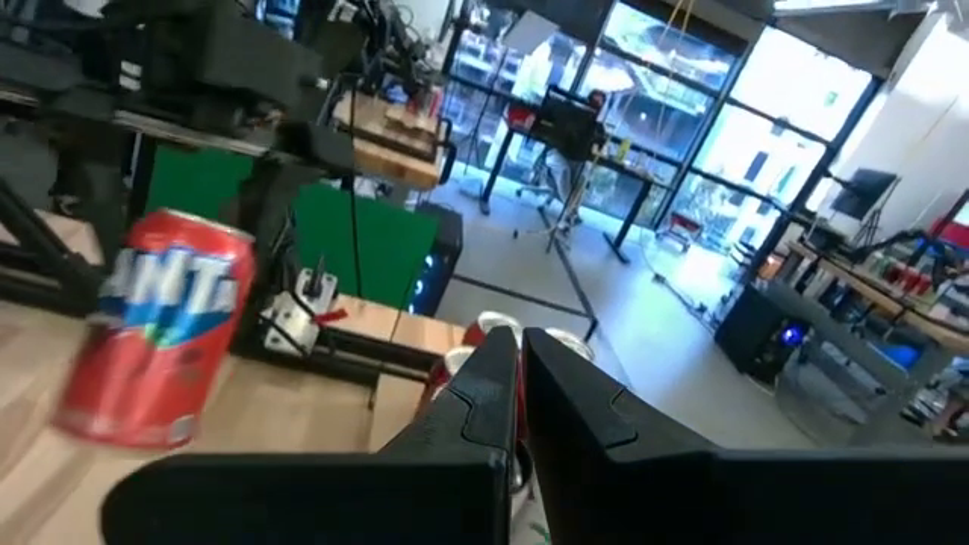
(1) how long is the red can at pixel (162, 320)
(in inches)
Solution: The overall length of the red can at pixel (162, 320) works out to 4.5 inches.
